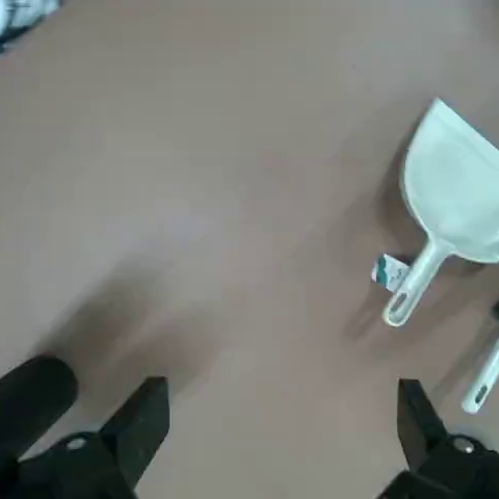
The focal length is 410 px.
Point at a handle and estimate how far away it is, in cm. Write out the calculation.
Position in the image: (399, 309)
Endpoints: (389, 325), (439, 246)
Span in pixels = √((439 - 389)² + (325 - 246)²) = 93 px
Real span ≈ 12.5 cm
Distance = focal length · real span / span in pixels = 410 · 12.5 / 93 = 55.1 cm
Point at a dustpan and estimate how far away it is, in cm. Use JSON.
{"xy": [479, 208], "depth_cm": 58.9}
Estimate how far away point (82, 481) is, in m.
0.08
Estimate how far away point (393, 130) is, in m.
0.57
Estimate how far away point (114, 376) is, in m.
0.60
